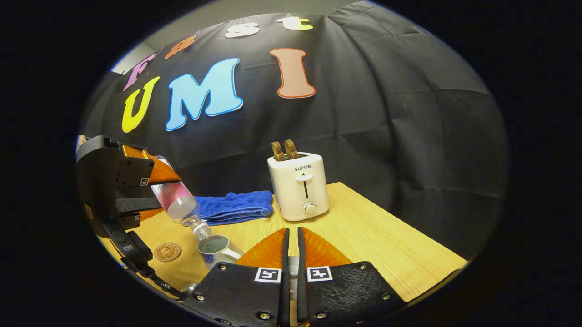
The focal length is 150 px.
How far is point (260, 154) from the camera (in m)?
0.518
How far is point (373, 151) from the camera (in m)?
0.495
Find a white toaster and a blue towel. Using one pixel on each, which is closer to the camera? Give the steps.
White toaster: pixel (298, 174), depth ≈ 30.5 cm
Blue towel: pixel (235, 208), depth ≈ 38.0 cm
Compare the depths: 30.5 < 38.0
Closer to the camera: white toaster
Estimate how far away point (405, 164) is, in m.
0.402
